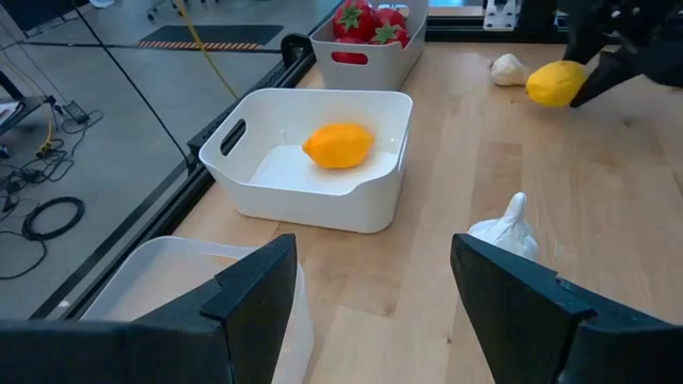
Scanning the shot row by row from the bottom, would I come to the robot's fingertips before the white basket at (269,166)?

yes

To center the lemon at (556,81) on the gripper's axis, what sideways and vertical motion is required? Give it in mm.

240 to the right, then 44 up

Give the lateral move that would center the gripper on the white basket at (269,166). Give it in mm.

104 to the left

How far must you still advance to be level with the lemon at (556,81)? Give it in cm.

33.2

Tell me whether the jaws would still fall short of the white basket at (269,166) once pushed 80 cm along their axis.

no

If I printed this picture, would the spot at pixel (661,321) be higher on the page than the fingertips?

no

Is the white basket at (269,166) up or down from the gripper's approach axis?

down

